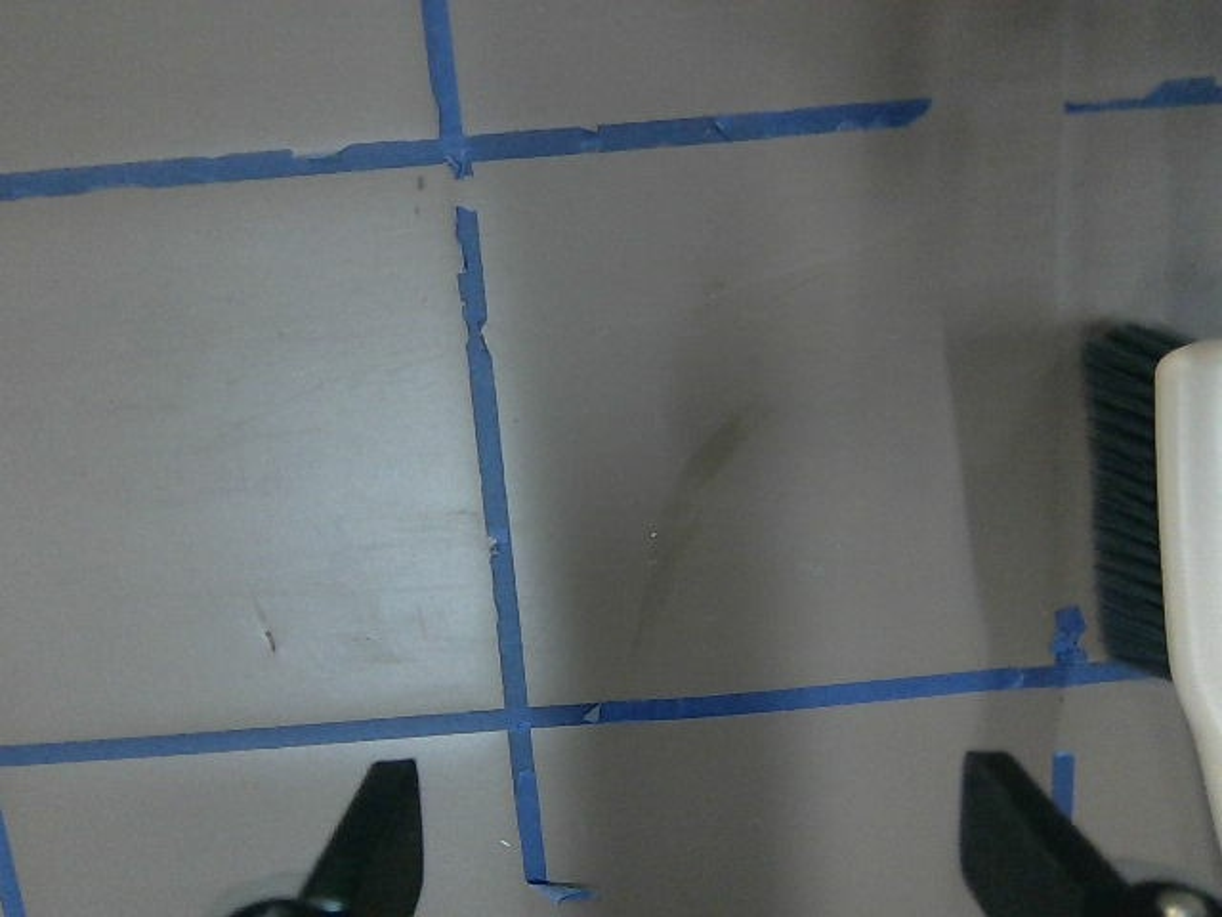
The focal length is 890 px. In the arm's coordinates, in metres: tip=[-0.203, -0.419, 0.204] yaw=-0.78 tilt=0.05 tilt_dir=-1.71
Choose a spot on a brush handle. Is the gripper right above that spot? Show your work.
Brush handle: at (1190, 371)
Spot straight below the gripper: (634, 521)
Error right in the image ≈ 0.196 m
Error up in the image ≈ 0.062 m
Image right, in the arm's axes = (cos(yaw), sin(yaw)) = (cos(-0.78), sin(-0.78)) = (0.711, -0.703)
Image up, in the arm's axes = (-sin(yaw), cos(yaw)) = (0.703, 0.711)
Move = error right × image right + error up × image up = 0.196 × (0.711, -0.703) + 0.062 × (0.703, 0.711) = (0.183, -0.094) m
New position = tip + move = (-0.203, -0.419) + (0.183, -0.094) = (-0.020, -0.513) m
Distance to move = √(0.183² + (-0.094)²) = 0.206 m
Lined up (within 0.02 m)? 0.206 ≥ 0.02, so no
